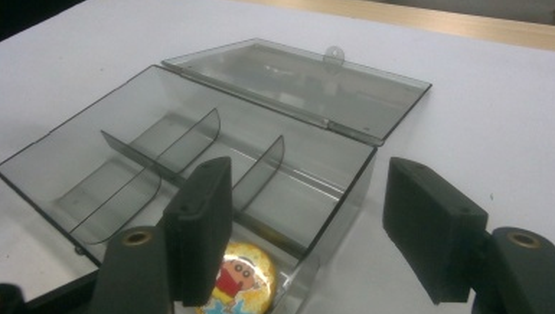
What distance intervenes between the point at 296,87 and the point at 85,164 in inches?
6.97

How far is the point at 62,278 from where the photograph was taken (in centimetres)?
18.0

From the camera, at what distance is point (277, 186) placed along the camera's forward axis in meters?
0.207

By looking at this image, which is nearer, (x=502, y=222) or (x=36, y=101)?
(x=502, y=222)

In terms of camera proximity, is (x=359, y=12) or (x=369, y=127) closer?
(x=369, y=127)

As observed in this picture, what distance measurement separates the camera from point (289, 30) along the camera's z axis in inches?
13.86

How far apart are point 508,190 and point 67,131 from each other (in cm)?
28.2

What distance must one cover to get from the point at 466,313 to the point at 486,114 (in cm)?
15.5

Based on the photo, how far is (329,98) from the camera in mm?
264

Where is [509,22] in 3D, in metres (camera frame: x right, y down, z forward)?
(0.273, -0.159, 0.363)

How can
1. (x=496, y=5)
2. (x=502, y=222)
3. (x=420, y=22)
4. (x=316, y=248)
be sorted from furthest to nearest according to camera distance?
(x=496, y=5) > (x=420, y=22) > (x=502, y=222) > (x=316, y=248)

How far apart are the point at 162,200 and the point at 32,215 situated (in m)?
0.091

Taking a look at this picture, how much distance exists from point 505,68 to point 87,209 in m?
0.350

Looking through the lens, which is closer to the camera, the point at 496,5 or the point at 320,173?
the point at 320,173

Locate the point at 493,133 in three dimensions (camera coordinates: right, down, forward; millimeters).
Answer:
(155, -17, 221)

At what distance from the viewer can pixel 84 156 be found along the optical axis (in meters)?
0.221

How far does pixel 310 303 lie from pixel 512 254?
0.115 meters

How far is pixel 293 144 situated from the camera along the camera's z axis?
0.230 m

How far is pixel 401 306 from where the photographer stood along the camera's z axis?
15.2 centimetres

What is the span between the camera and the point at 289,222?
189 mm

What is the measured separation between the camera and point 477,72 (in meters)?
0.269

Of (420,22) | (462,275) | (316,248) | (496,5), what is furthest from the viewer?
(496,5)

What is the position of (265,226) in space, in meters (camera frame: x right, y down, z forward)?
(-0.006, 0.038, 0.170)
